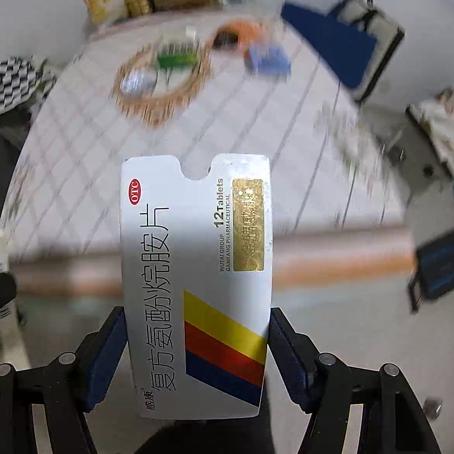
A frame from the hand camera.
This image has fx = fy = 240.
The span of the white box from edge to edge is 6.8cm.
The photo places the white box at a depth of 10.5cm.
